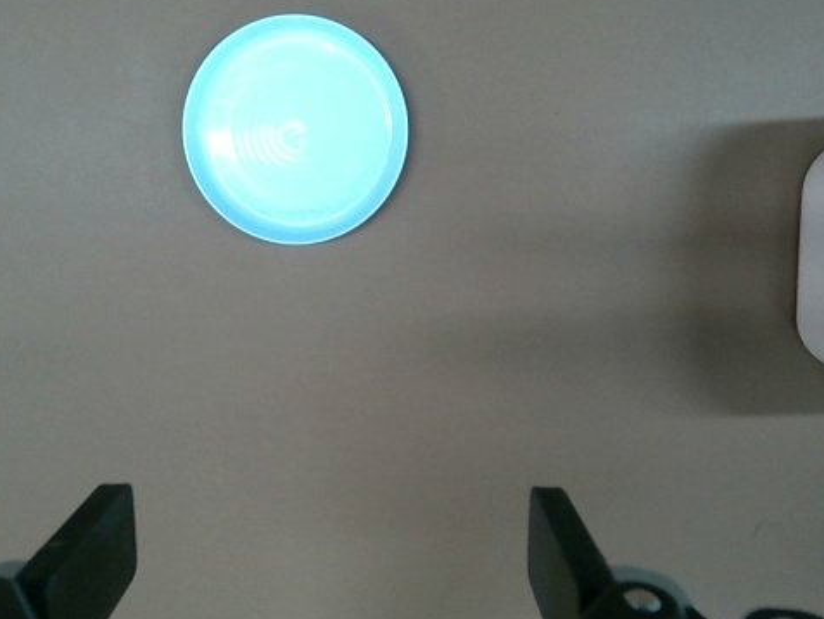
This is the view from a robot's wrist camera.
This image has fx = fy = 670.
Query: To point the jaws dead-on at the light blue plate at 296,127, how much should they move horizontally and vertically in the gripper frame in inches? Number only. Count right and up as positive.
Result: [-2.2, 5.8]
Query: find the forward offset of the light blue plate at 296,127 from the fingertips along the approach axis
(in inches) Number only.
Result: 16.2
